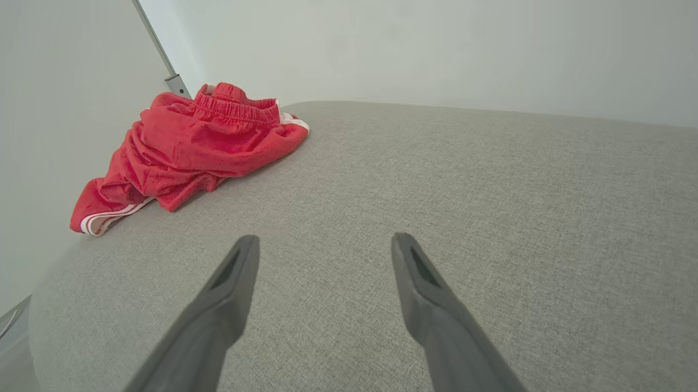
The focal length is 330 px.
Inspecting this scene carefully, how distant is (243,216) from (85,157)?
0.828 meters

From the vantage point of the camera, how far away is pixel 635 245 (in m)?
0.177

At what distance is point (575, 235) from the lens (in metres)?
0.191

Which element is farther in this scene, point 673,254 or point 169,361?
point 673,254

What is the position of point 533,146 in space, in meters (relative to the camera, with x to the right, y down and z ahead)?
(0.151, -0.040, 0.280)

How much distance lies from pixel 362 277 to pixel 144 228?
28.2cm

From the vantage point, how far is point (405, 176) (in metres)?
0.283

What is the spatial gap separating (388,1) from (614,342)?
558 millimetres

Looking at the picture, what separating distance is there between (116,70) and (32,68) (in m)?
0.181

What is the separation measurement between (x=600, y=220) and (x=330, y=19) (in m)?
0.588

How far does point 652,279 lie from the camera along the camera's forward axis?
15.9 centimetres

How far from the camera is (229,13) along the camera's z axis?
0.807 m

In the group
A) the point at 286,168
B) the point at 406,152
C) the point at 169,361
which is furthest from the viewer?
the point at 286,168

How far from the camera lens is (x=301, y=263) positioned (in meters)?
0.232

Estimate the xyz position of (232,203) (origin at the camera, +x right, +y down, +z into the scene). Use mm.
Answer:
(-118, 7, 330)

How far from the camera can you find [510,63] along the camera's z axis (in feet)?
1.598

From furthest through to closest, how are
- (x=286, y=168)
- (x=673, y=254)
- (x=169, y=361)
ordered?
(x=286, y=168) → (x=673, y=254) → (x=169, y=361)

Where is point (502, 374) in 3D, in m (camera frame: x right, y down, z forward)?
(0.030, 0.035, 0.062)

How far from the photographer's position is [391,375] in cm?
15.5

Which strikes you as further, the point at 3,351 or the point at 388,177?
the point at 3,351

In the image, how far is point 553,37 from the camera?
0.442 metres

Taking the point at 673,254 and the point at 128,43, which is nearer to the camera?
the point at 673,254

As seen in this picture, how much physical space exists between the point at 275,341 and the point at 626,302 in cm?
18.4
